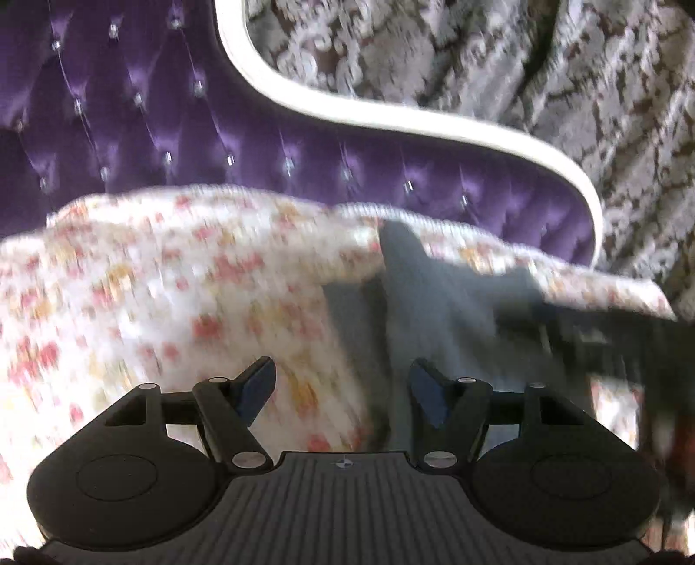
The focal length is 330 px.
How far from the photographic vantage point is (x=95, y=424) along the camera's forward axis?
0.202 feet

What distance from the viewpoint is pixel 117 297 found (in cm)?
21.6

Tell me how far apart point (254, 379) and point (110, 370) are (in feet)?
0.431

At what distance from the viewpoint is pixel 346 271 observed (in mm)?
321

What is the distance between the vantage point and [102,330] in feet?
0.616

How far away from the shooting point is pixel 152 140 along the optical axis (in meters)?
0.372

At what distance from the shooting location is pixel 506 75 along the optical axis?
15.36 inches

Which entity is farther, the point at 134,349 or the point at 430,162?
the point at 430,162

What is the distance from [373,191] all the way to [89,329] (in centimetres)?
40.8

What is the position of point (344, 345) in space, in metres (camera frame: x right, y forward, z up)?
(0.001, 0.238, -0.041)

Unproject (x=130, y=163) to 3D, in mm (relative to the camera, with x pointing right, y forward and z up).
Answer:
(-313, 373, 186)

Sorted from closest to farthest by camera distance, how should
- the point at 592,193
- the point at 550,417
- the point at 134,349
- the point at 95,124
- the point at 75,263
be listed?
the point at 550,417
the point at 134,349
the point at 75,263
the point at 95,124
the point at 592,193

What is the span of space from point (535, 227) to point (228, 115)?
53.7cm

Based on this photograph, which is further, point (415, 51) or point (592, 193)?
point (592, 193)

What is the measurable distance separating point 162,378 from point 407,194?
1.352ft

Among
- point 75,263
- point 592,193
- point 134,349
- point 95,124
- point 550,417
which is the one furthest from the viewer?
point 592,193

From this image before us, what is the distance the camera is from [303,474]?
0.057 m

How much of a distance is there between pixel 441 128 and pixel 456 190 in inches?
3.94

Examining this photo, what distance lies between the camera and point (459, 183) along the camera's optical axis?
0.460 metres

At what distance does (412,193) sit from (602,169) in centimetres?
45.7

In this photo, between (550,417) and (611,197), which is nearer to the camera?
(550,417)

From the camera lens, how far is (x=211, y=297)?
0.249 m

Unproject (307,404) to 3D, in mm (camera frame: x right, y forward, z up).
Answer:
(-22, 193, -72)
